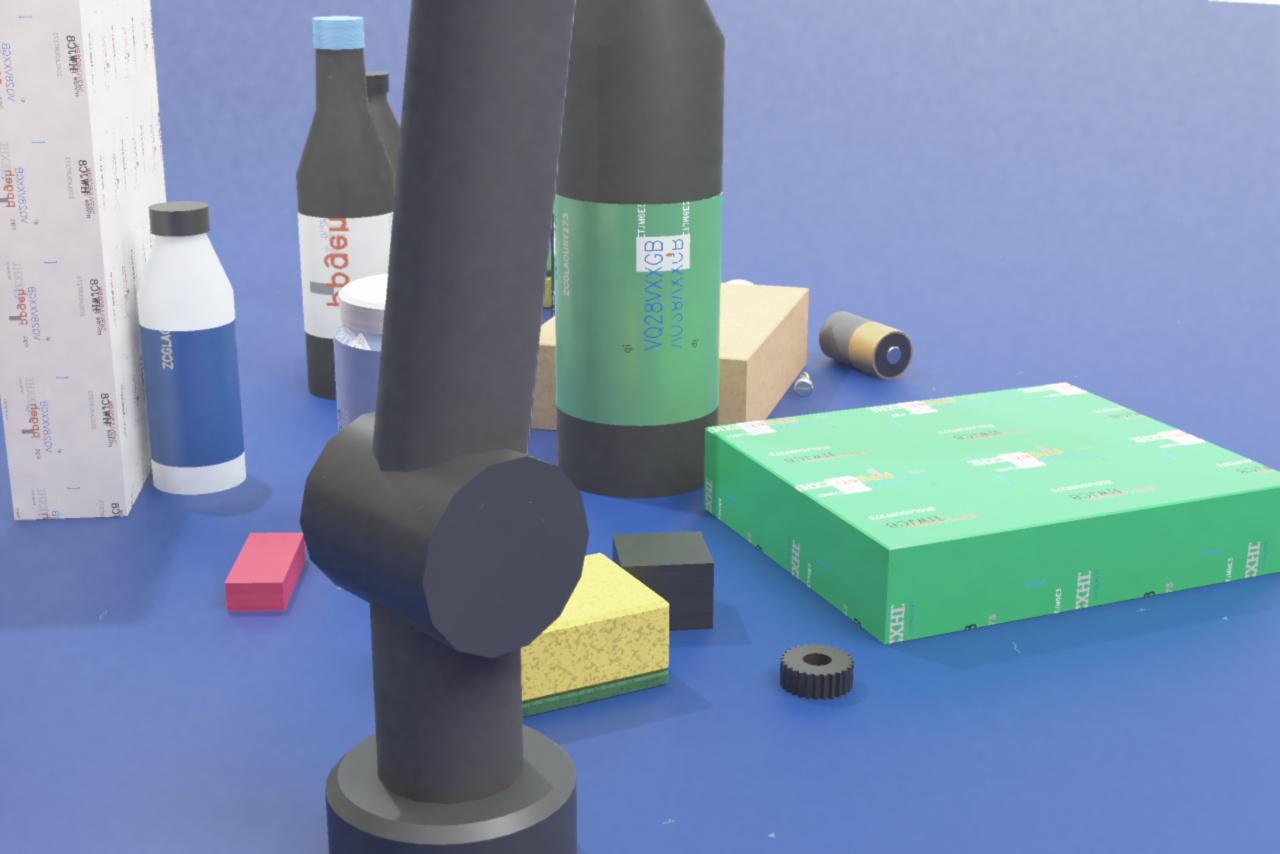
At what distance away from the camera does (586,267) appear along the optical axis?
85.9cm

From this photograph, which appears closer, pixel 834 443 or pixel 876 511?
pixel 876 511

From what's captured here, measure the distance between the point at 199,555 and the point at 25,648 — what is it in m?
0.115

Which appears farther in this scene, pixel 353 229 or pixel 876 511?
pixel 353 229

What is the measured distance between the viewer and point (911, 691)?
0.673 metres

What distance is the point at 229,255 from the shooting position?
4.877 ft

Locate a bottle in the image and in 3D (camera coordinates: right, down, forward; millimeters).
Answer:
(339, 193), at (-181, -140, 1019)

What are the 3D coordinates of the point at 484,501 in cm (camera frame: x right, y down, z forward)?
(-4.4, 2.1, 48.3)

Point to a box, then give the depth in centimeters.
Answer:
[990,507], 74.7 centimeters

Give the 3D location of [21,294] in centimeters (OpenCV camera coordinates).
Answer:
(-29.9, -6.4, 81.9)

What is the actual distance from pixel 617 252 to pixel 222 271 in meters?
0.208

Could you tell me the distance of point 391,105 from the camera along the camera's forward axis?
100.88 inches

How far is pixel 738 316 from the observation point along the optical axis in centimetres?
105.1

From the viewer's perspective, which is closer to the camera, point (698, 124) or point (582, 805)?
point (582, 805)

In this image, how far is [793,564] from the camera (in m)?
0.784

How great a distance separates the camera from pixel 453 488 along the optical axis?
477 millimetres

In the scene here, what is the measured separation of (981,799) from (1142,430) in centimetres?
32.3

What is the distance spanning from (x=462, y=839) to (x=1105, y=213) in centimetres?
134.4

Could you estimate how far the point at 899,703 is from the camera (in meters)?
0.663
